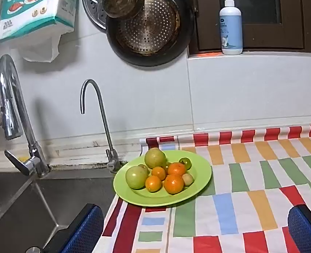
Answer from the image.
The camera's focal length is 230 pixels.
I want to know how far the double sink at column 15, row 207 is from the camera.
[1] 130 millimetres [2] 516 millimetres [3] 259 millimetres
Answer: [2]
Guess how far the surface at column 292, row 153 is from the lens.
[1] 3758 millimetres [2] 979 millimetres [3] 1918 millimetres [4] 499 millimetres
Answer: [4]
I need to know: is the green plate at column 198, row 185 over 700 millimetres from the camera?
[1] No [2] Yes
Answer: [1]
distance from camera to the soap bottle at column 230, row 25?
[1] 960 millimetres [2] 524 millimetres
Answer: [2]
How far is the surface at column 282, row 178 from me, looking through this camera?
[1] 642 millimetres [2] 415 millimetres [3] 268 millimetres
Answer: [2]
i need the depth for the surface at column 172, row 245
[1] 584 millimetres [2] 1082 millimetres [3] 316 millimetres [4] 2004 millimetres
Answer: [3]
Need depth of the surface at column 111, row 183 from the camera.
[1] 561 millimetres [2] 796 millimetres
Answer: [1]
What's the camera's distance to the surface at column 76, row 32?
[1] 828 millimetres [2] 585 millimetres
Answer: [2]
